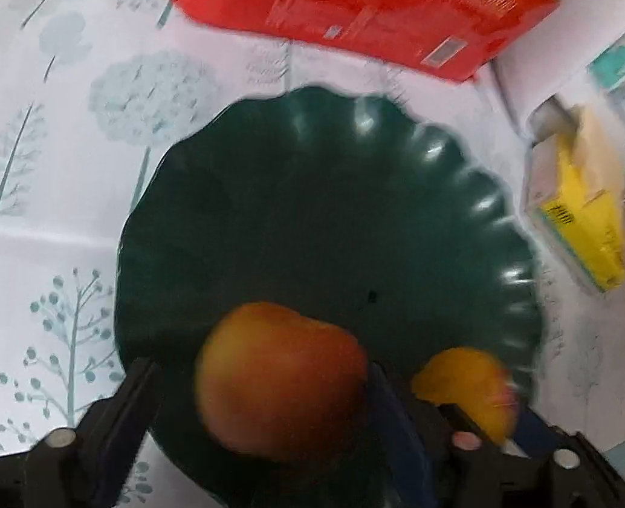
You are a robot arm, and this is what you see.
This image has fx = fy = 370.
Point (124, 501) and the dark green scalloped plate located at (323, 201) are 0.190 metres apart.
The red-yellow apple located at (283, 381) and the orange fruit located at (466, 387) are 0.083 metres apart.
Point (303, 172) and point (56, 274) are 0.144 metres apart.
